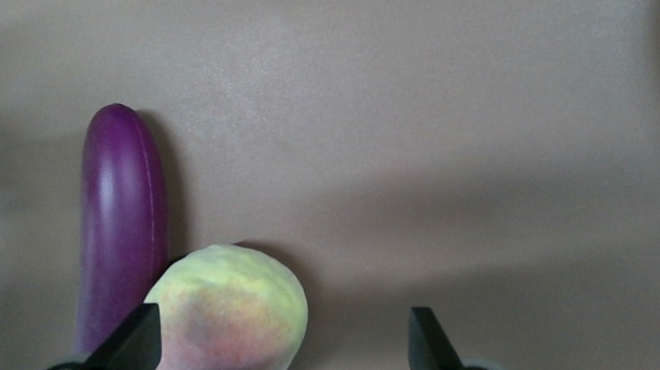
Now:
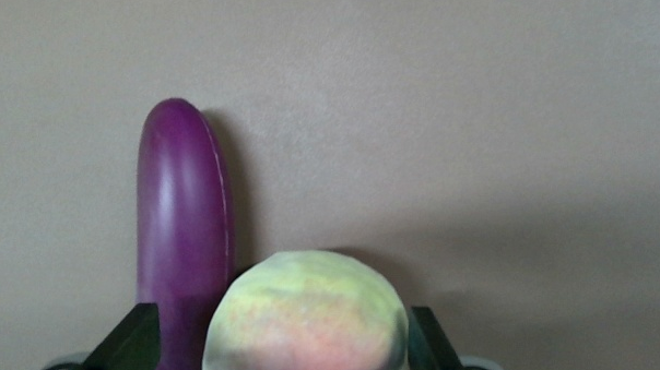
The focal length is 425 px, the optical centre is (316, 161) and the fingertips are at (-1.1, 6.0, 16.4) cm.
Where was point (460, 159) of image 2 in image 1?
[382, 155]
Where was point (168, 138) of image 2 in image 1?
[109, 140]
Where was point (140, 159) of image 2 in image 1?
[83, 160]
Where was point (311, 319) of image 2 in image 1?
[227, 310]
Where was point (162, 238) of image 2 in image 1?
[103, 227]
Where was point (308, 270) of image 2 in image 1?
[233, 268]
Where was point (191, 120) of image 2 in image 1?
[130, 124]
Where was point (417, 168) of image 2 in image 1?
[335, 167]
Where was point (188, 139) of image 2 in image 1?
[126, 141]
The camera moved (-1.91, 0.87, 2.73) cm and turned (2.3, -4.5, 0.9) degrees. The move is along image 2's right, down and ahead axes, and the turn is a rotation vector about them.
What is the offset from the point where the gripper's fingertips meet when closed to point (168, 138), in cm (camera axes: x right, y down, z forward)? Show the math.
Match in image 1: (109, 140)
Lens distortion: small
Without the rotation = (109, 140) rotated by (-2.3, 4.5, -0.9) degrees = (149, 160)
Disparity in y = 160 − 138 = 22 px
Pixels from centre = 160 − 161 = -1 px
Depth = (focal length × move down − pixels from centre × move ahead) ÷ disparity = (425 × 0.87 − (-1) × 2.73) ÷ 22 = (369.75 − (-2.73)) ÷ 22 = 372.48 ÷ 22 = 16.9 cm
Right of the camera = (x − centre x) × depth ÷ focal length = (168 − 316) × 16.9 ÷ 425 = -5.9 cm
Down from the camera = (y − centre y) × depth ÷ focal length = (138 − 161) × 16.9 ÷ 425 = -0.9 cm
Offset = (right, down, depth) − fingertips = (-5.9, -0.9, 16.9) − (-1.1, 6.0, 16.4) = (-4.8, -6.9, 0.5) cm
Is that point where the fingertips would close? no
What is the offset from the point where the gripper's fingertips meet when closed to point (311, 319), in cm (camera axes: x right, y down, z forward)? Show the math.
Match in image 1: (227, 310)
Lens distortion: small
Without the rotation = (227, 310) rotated by (-2.3, 4.5, -0.9) degrees = (263, 328)
Disparity in x = 263 − 311 = -48 px
Pixels from centre = 263 − 316 = -53 px
Depth = (focal length × move right − pixels from centre × move ahead) ÷ disparity = (425 × (-1.91) − (-53) × 2.73) ÷ (-48) = (-811.75 − (-144.69)) ÷ (-48) = -667.06 ÷ (-48) = 13.9 cm
Right of the camera = (x − centre x) × depth ÷ focal length = (311 − 316) × 13.9 ÷ 425 = -0.2 cm
Down from the camera = (y − centre y) × depth ÷ focal length = (319 − 161) × 13.9 ÷ 425 = 5.2 cm
Offset = (right, down, depth) − fingertips = (-0.2, 5.2, 13.9) − (-1.1, 6.0, 16.4) = (0.9, -0.8, -2.5) cm
Is that point where the fingertips would close? maybe
